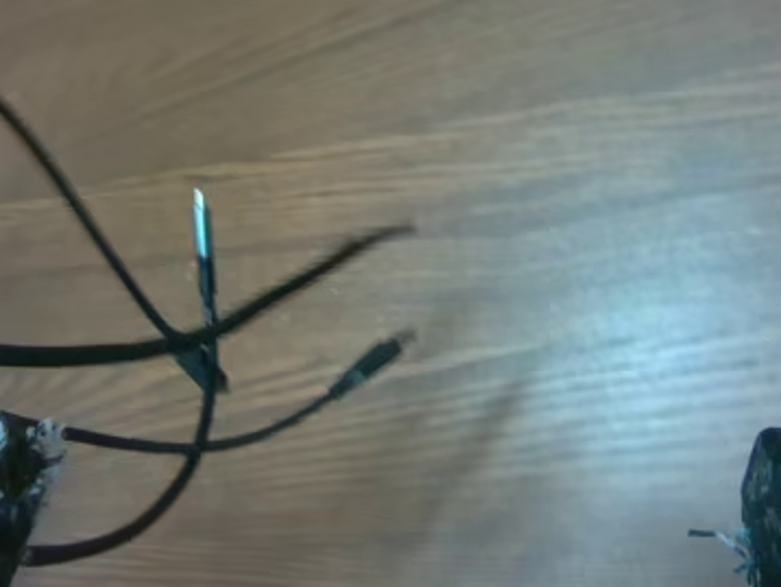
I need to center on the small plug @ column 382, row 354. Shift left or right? From what I can see, left.
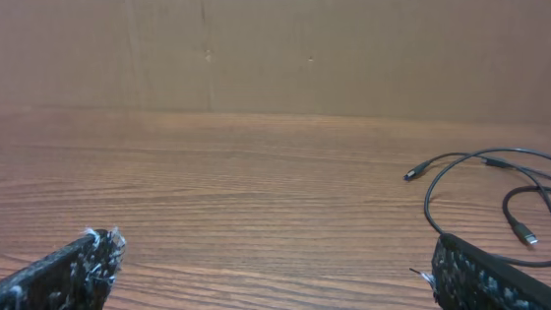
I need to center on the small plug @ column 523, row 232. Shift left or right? From what I can see, right.
